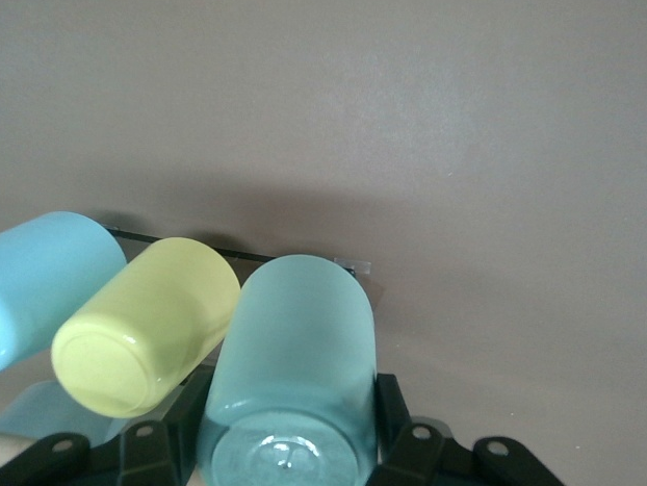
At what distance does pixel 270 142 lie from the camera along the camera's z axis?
312 mm

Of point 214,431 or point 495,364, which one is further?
point 495,364

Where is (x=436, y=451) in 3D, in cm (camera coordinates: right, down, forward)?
(3.0, 5.5, 10.5)

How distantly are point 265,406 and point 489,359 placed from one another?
0.284m

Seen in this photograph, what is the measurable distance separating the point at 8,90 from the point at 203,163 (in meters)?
0.163

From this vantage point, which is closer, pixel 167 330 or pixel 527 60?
pixel 167 330

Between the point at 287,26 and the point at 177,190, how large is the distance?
151 mm

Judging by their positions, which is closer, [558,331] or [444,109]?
[444,109]

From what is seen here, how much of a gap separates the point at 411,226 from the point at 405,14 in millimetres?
155

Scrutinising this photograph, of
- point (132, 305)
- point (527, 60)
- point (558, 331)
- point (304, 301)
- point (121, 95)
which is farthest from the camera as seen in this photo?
point (558, 331)

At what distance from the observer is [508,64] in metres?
0.291

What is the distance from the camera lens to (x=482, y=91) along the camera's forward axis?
0.970 ft

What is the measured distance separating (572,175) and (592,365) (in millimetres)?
164

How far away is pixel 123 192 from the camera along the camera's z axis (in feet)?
1.073

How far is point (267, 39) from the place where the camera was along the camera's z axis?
29.6 cm

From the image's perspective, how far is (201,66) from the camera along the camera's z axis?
11.92 inches

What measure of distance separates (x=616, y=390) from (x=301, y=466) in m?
0.348

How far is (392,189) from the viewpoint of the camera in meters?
0.315

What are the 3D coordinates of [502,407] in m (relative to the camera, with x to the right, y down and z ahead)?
(0.158, 0.145, 0.350)

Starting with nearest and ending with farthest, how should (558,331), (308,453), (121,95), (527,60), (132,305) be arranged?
(308,453), (132,305), (527,60), (121,95), (558,331)

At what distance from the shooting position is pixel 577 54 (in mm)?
287

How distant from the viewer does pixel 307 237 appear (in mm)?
326

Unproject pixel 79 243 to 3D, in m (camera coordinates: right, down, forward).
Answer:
(-0.140, 0.000, 0.229)
